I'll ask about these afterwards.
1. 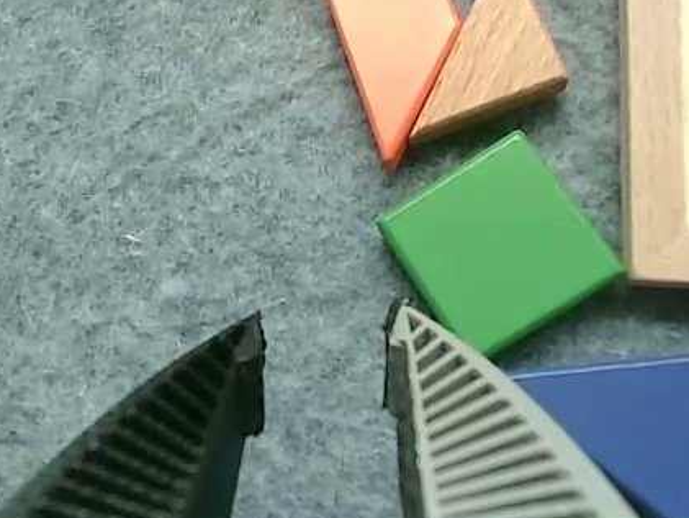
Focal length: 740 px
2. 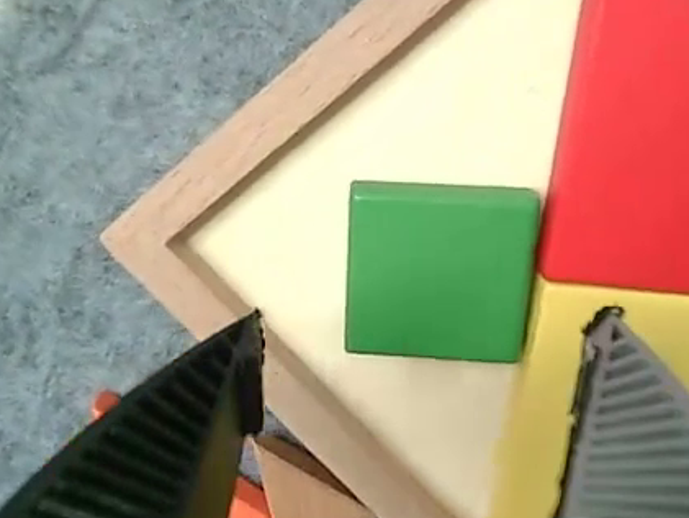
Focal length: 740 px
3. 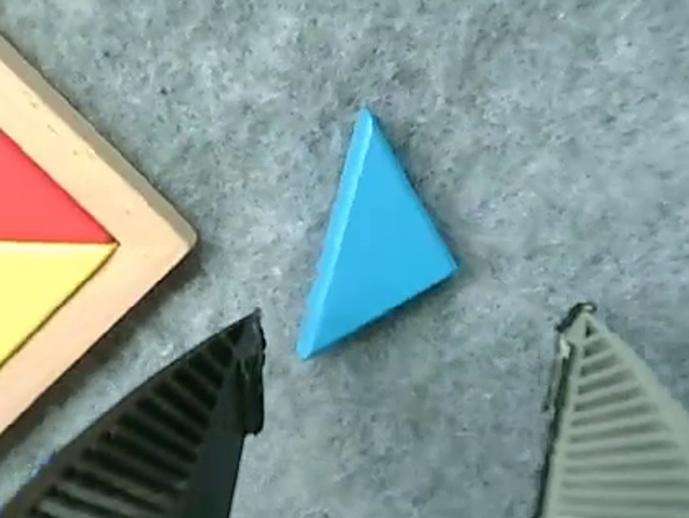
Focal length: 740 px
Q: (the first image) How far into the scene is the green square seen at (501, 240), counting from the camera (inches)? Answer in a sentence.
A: The depth is 5.8 inches.
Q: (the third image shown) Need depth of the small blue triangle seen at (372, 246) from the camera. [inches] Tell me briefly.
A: Looks like 5.2 inches.
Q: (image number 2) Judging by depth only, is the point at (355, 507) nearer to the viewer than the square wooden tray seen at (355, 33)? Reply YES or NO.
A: NO.
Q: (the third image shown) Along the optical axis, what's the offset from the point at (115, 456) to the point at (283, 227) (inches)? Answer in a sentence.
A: The point at (283, 227) is farther by 2.0 inches.
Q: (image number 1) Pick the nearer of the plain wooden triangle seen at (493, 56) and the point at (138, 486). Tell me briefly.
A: The point at (138, 486).
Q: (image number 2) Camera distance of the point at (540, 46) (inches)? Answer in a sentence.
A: The depth is 5.3 inches.
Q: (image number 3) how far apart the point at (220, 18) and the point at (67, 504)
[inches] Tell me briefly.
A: About 3.4 inches apart.
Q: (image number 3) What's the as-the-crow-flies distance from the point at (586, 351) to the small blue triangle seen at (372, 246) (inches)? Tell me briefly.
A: roughly 1.6 inches
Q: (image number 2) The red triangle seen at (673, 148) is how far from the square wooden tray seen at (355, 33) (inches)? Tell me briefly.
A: Best guess: 2.4 inches.
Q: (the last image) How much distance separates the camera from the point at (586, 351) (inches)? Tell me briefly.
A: Maybe 4.4 inches.
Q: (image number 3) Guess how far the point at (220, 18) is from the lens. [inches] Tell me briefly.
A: Estimated at 5.1 inches.
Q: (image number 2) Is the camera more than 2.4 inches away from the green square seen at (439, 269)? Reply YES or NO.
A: YES.
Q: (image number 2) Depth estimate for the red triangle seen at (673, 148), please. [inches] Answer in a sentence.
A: The depth is 5.3 inches.
